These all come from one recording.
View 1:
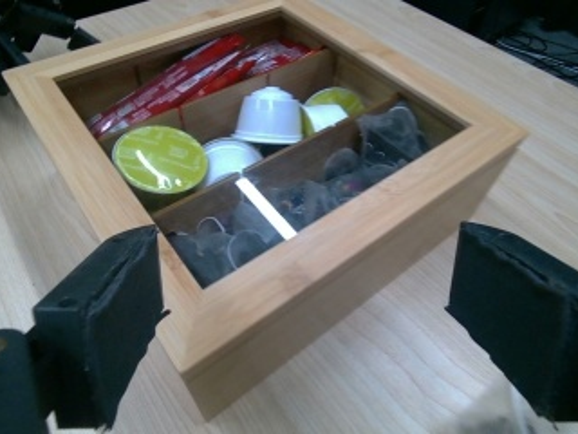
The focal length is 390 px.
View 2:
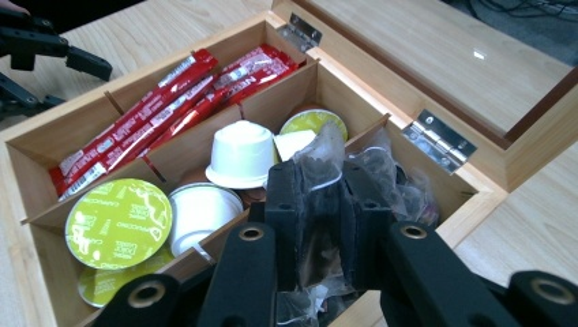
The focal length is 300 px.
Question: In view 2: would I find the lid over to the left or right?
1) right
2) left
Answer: 1) right

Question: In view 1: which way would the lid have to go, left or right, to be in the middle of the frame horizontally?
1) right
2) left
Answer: 1) right

